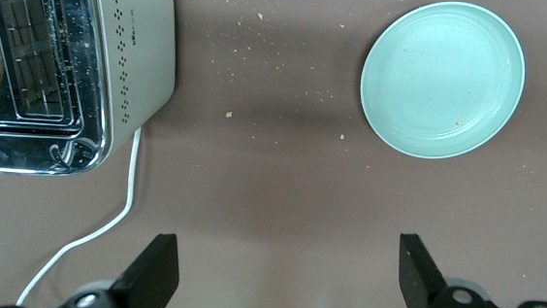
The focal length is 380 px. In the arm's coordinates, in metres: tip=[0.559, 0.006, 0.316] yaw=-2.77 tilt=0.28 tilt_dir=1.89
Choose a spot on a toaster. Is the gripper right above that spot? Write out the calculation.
Toaster: pixel (87, 10)
Going straight down, the gripper lands at: (308, 54)
Gap right in the picture ≈ -0.154 m
Gap up in the picture ≈ 0.082 m
Picture right, in the arm's axes = (cos(yaw), sin(yaw)) = (cos(-2.77), sin(-2.77)) = (-0.932, -0.363)
Picture up, in the arm's axes = (-sin(yaw), cos(yaw)) = (0.363, -0.932)
Move = gap right × picture right + gap up × picture up = -0.154 × (-0.932, -0.363) + 0.082 × (0.363, -0.932) = (0.173, -0.021) m
Target = tip + move = (0.559, 0.006) + (0.173, -0.021) = (0.732, -0.015) m
Distance to move = √(0.173² + (-0.021)²) = 0.174 m
Lined up (within 0.02 m)? 0.174 ≥ 0.02, so no
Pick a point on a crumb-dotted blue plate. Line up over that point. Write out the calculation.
Crumb-dotted blue plate: pixel (444, 70)
Going straight down, the gripper lands at: (308, 54)
Gap right in the picture ≈ 0.170 m
Gap up in the picture ≈ -0.021 m
Picture right, in the arm's axes = (cos(yaw), sin(yaw)) = (cos(-2.77), sin(-2.77)) = (-0.932, -0.363)
Picture up, in the arm's axes = (-sin(yaw), cos(yaw)) = (0.363, -0.932)
Move = gap right × picture right + gap up × picture up = 0.170 × (-0.932, -0.363) + (-0.021) × (0.363, -0.932) = (-0.166, -0.042) m
Target = tip + move = (0.559, 0.006) + (-0.166, -0.042) = (0.393, -0.036) m
Distance to move = √((-0.166)² + (-0.042)²) = 0.171 m
Lined up before moving (within 0.02 m)? 0.171 ≥ 0.02, so no
